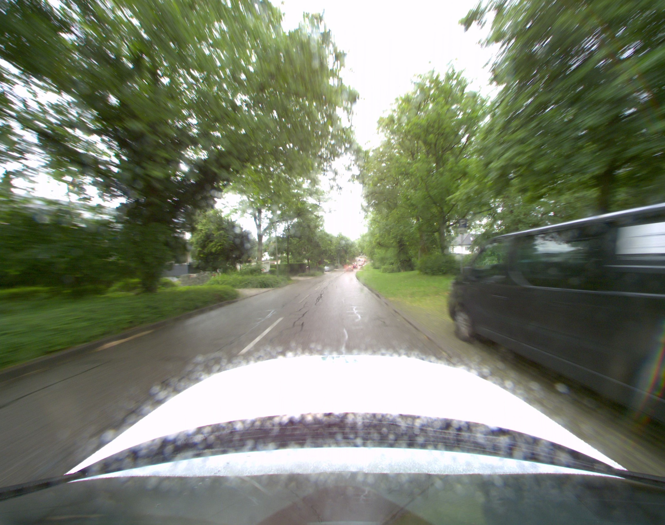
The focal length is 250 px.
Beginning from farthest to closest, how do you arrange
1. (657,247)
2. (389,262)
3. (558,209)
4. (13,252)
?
(389,262) → (558,209) → (13,252) → (657,247)

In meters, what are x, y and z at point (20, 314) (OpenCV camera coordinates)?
(-6.66, 1.12, 5.24)

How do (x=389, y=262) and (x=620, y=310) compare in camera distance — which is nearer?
(x=620, y=310)

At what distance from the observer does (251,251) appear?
3213cm

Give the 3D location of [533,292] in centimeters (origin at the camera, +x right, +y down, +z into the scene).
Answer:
(228, 36, 289)

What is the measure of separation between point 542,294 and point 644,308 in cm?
94

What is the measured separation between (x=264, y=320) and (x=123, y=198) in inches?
342

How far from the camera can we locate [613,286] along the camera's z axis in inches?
81.0

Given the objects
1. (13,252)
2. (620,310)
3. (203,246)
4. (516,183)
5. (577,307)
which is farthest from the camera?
(203,246)

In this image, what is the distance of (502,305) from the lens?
3.54 m

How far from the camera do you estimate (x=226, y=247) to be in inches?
976

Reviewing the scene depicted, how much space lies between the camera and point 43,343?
4555 millimetres

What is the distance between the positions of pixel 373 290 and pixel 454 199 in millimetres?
6462

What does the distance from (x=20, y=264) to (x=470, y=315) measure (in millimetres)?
10844

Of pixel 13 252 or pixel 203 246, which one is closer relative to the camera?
pixel 13 252

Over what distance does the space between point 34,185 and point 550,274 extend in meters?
15.4

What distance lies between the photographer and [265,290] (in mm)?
17809

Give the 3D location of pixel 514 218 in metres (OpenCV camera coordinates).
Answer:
(15.99, -3.80, 22.40)

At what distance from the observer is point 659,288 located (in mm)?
1794

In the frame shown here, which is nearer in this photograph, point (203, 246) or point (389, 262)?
point (203, 246)

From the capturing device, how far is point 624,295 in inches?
79.0

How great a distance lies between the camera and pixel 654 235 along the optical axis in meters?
1.83

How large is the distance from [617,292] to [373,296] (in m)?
9.93
